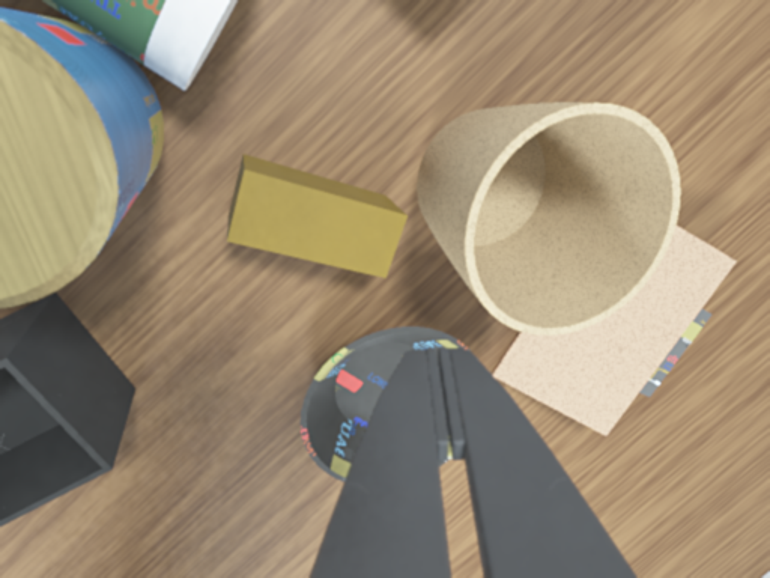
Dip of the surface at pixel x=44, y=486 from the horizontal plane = 90°
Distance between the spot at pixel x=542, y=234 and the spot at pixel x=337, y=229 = 11.2cm
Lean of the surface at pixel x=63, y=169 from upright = 90°
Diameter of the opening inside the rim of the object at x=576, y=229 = 8.4cm
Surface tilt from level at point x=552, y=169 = 81°
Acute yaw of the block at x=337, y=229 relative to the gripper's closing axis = 21°
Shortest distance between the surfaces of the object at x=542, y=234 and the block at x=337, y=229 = 1.1cm
